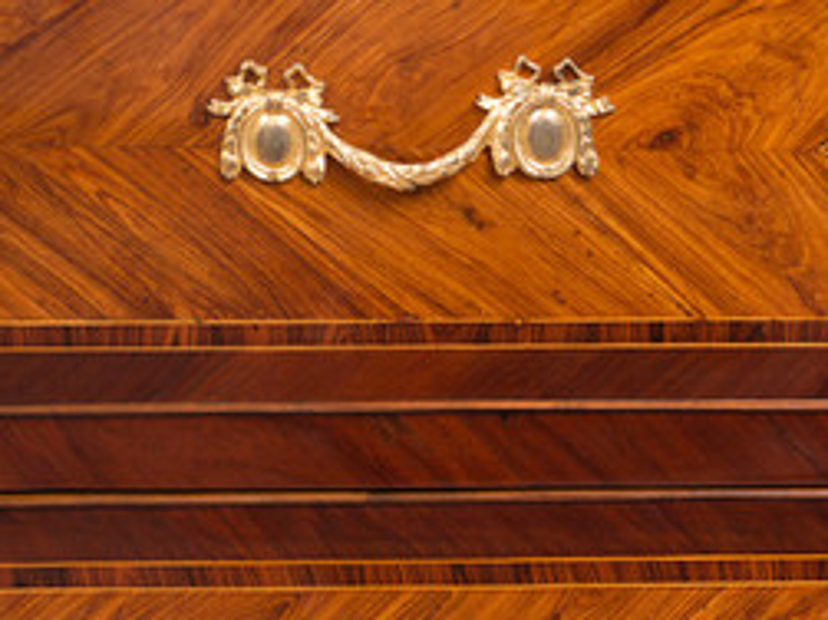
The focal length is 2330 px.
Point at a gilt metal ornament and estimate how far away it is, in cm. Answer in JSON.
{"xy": [506, 126], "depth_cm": 89.3}
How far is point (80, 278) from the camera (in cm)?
89.0
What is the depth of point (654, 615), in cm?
91.9
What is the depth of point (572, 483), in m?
0.91
